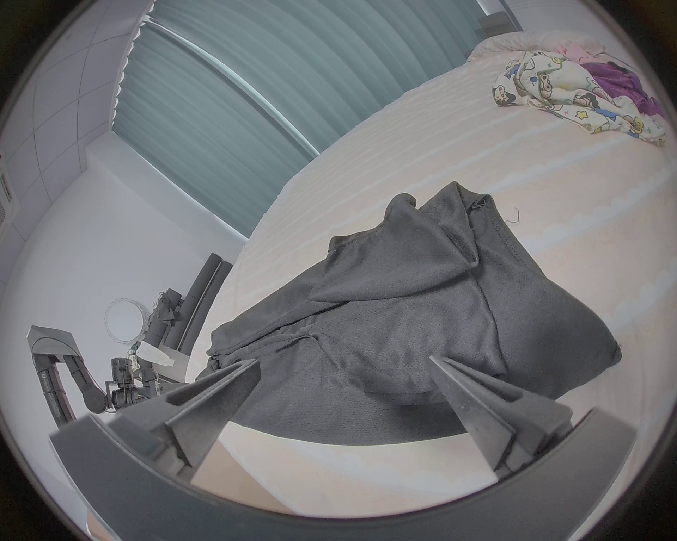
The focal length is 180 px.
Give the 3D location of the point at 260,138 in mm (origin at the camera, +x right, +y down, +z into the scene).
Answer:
(-695, -1188, 1344)

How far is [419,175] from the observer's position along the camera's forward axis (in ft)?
0.790

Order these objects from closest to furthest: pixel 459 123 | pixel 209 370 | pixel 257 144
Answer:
pixel 459 123 < pixel 209 370 < pixel 257 144

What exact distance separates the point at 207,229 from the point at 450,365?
265.7 cm

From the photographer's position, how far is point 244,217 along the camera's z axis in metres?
2.129

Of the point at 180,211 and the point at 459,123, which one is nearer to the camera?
the point at 459,123

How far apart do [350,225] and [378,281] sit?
0.507 feet

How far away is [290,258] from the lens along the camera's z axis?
15.16 inches

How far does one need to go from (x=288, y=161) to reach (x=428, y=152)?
64.21 inches

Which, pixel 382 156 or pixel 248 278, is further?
pixel 248 278

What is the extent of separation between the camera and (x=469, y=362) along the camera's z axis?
0.286 feet

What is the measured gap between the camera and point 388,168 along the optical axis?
0.317 metres

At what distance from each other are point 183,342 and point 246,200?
169.9cm

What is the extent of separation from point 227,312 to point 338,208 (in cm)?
45.1

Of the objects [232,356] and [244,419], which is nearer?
[244,419]

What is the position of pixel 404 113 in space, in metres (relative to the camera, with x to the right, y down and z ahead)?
(0.229, -0.539, 0.486)

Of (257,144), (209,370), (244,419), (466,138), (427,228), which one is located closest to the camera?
(427,228)

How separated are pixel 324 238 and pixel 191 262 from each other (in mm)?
2281

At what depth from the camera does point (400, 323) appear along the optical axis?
134 mm

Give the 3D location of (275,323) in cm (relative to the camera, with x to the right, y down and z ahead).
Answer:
(-9.3, 7.7, 25.7)

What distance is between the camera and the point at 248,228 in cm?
228.0

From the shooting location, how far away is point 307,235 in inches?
15.36

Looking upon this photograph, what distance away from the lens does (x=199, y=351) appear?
53.6 centimetres
